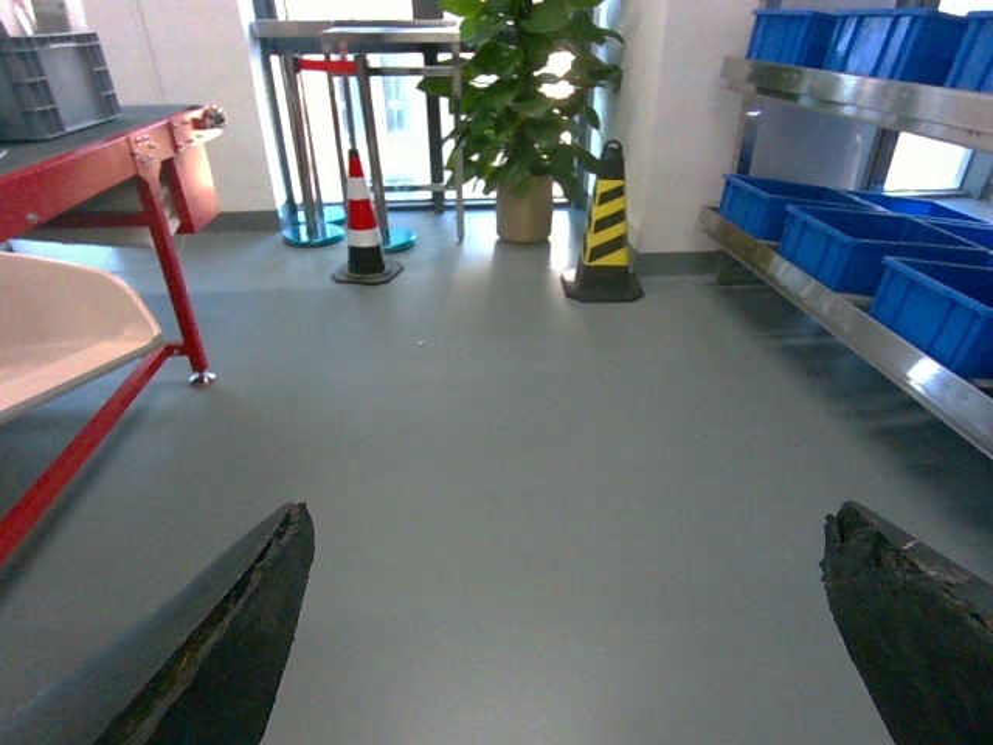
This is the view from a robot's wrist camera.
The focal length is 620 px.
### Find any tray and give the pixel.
column 62, row 326

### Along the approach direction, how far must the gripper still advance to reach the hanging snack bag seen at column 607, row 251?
No hanging snack bag in view.

